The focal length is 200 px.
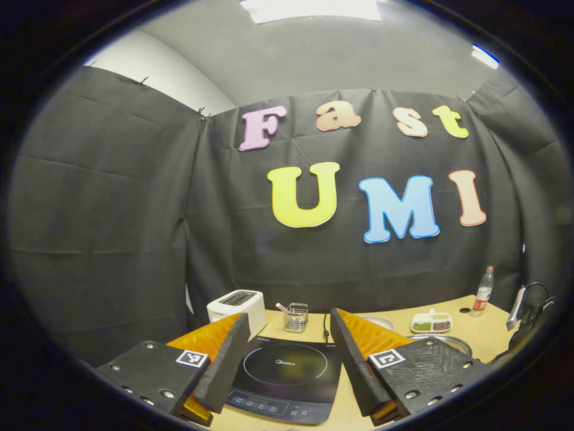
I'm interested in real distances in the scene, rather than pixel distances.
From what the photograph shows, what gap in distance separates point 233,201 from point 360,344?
0.95m

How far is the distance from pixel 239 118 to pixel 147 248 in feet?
3.41

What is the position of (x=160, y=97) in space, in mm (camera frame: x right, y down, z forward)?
(-885, -933, 861)

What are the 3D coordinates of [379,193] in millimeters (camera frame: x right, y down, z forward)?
(418, -114, 791)

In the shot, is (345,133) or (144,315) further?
(345,133)

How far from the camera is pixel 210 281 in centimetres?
91.3

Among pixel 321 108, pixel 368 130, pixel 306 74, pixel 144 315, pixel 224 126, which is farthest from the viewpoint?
pixel 306 74

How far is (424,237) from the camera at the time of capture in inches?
27.94

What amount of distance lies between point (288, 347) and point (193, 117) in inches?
64.30

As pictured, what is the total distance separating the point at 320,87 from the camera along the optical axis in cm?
190.4

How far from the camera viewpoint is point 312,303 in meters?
0.80

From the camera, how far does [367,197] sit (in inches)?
31.63

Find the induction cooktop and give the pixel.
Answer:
(285,378)

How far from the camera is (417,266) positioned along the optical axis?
0.70 meters

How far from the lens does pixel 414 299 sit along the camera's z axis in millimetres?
669

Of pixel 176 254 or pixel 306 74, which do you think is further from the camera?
pixel 306 74

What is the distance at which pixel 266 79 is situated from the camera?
1834 millimetres

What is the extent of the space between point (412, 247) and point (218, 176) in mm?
1086
